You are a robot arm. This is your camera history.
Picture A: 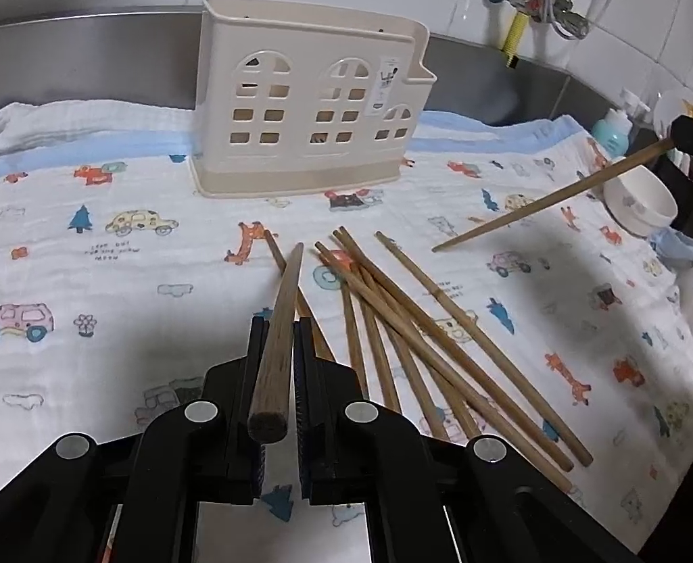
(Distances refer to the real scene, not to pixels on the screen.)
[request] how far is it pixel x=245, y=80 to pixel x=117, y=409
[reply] Straight line: 21.1cm.
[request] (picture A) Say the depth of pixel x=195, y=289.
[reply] About 24.3cm from the camera.
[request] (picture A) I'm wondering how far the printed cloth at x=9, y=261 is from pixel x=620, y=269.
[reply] I'd say 57.1cm.
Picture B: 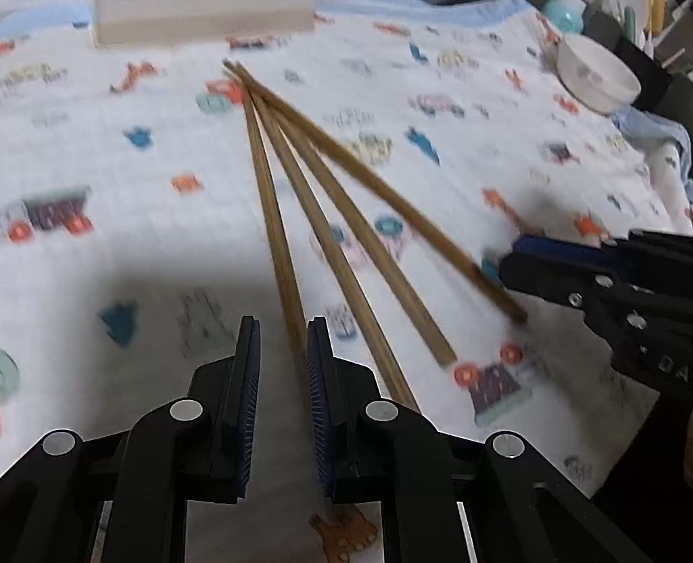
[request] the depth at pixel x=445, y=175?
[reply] It's 24.7cm away.
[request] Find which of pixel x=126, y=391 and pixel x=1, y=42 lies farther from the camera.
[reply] Pixel x=1, y=42 is deeper.
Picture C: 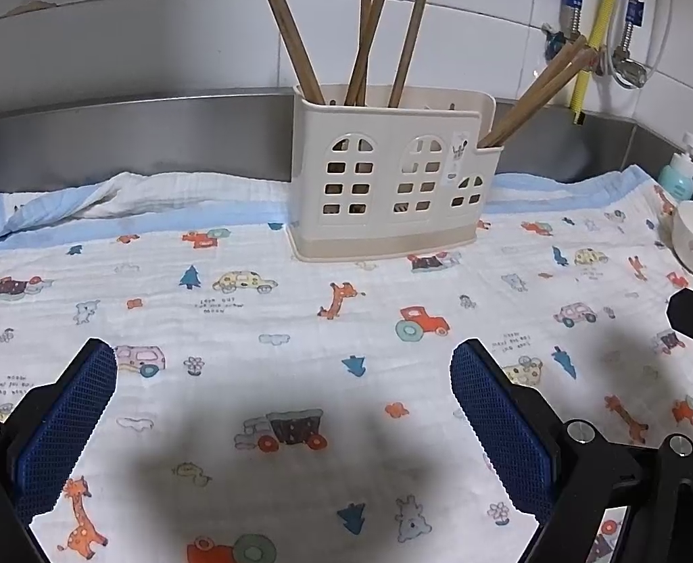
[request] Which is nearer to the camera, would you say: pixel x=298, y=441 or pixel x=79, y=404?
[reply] Going with pixel x=79, y=404.
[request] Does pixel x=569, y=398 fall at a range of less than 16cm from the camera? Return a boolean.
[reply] False
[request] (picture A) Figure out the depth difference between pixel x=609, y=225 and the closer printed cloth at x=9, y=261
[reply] 26.5cm behind.
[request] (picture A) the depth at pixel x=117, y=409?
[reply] Estimated at 17.9cm.
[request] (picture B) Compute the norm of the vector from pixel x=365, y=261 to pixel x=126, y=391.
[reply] 11.6cm
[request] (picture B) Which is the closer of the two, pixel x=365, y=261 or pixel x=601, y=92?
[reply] Looks like pixel x=365, y=261.
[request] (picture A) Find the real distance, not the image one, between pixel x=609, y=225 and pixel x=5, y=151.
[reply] roughly 67.6cm
